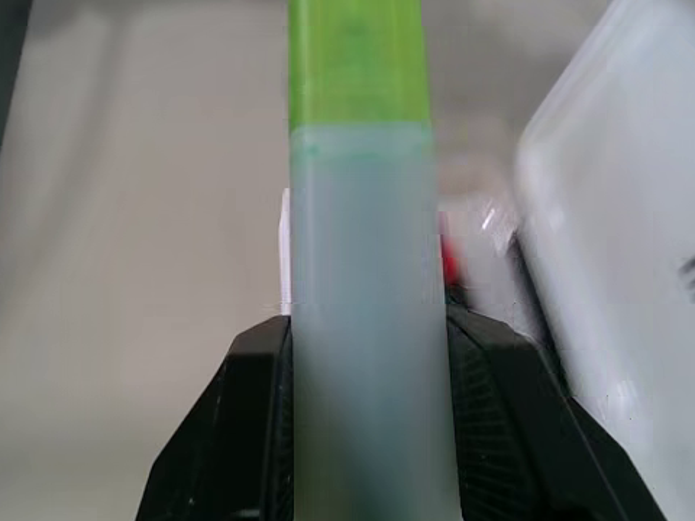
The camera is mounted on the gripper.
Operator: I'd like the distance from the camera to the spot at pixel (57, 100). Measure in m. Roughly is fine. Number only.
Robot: 0.25
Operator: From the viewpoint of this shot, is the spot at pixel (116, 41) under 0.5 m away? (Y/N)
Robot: Y
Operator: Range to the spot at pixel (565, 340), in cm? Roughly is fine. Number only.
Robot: 19
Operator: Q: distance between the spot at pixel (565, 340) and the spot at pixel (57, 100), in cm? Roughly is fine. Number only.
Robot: 23
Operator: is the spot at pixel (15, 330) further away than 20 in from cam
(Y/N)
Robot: N
